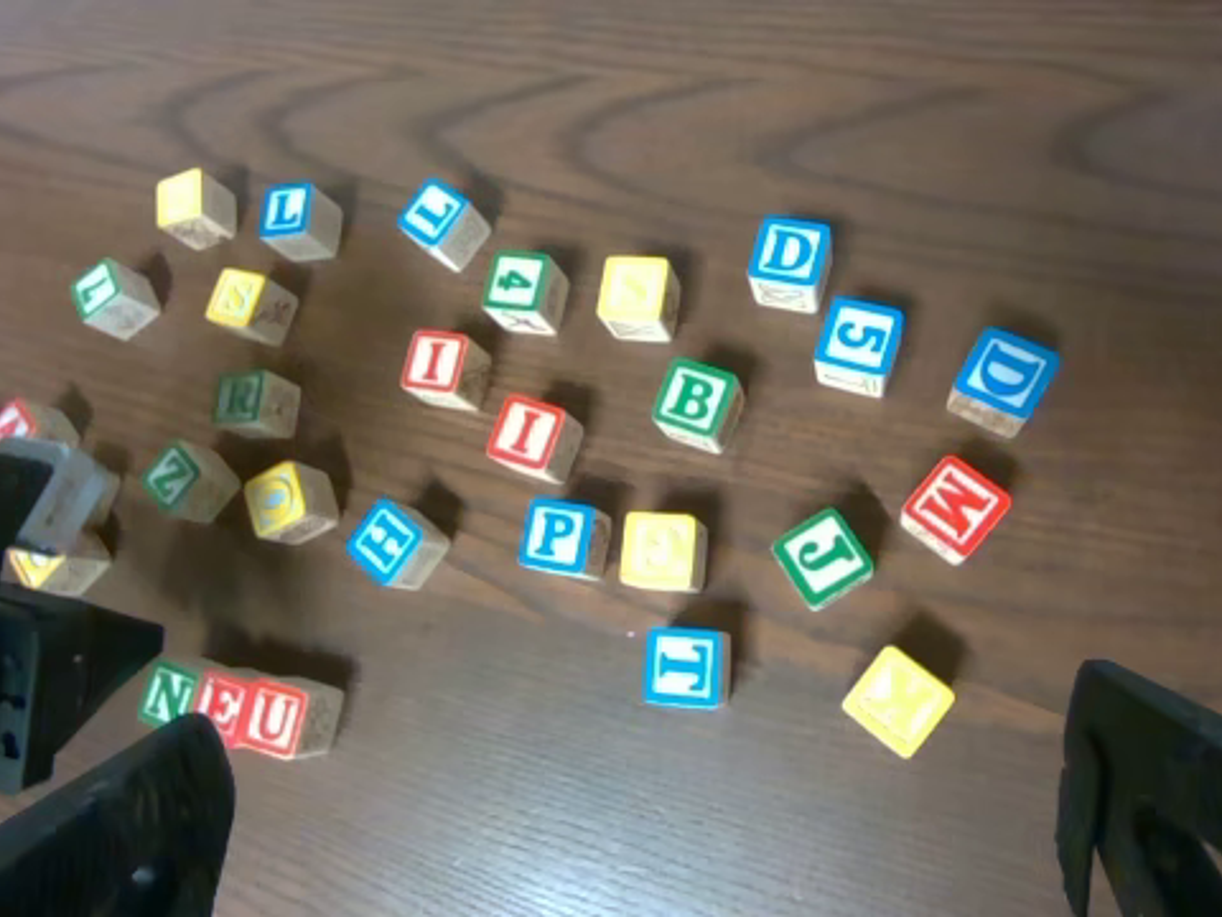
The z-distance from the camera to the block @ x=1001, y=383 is 321 millimetres.
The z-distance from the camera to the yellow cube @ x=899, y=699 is 306 millimetres.
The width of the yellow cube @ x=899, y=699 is 30 millimetres.
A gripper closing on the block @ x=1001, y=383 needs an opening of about 31 millimetres.
